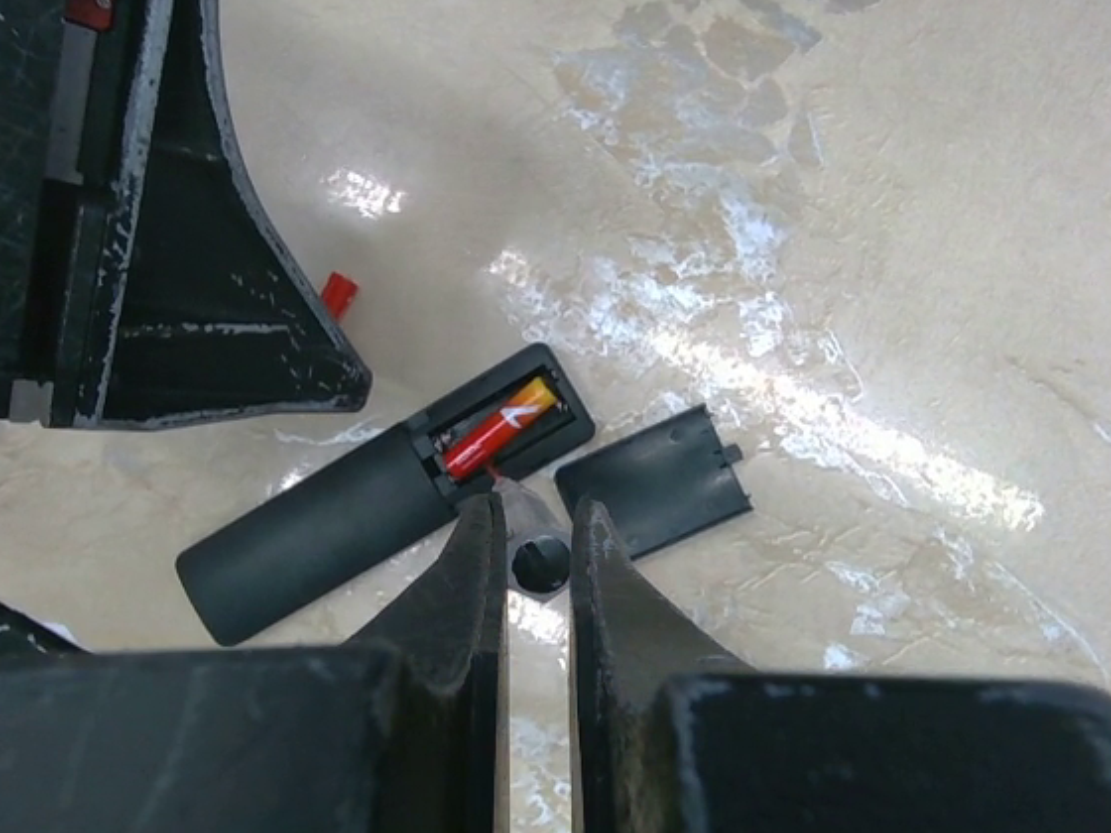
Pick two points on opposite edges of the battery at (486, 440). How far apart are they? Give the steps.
Actual size: about 4.2 cm
Edge pixels: (449, 472), (548, 389)
Size in pixels = sqrt((548 - 449)^2 + (472 - 389)^2) = 129 px
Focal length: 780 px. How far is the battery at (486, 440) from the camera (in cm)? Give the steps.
Distance from the camera = focal length * actual size / size in pixels = 780 * 4.2 / 129 = 25.4 cm
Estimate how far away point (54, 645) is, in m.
0.28
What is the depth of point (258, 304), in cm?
19.1
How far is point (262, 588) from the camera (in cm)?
26.5
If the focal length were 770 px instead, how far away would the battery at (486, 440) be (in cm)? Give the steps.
Distance from the camera = focal length * actual size / size in pixels = 770 * 4.2 / 129 = 25.1 cm
